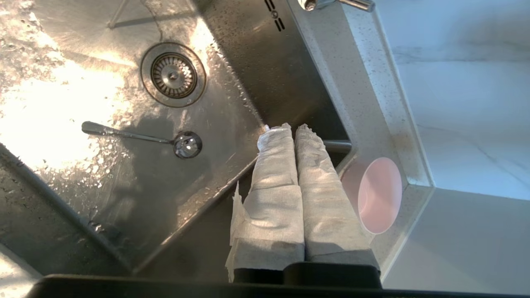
**Which side of centre, left or right, is the only one the drain strainer is present in?**
Left.

**A person stands in front of the camera, facing it. Which of their hands, right or left, is nearer to the drain strainer?**
Right.

